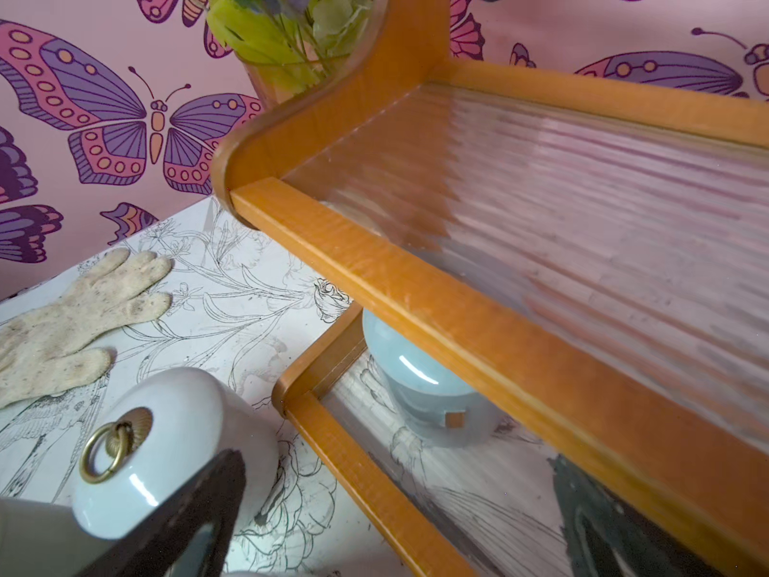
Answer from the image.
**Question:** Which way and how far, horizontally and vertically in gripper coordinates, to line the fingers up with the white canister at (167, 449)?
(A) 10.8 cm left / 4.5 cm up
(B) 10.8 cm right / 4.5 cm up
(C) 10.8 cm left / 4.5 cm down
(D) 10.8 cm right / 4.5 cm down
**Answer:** (C)

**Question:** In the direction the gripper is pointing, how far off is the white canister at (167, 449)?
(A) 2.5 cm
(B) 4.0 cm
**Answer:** (B)

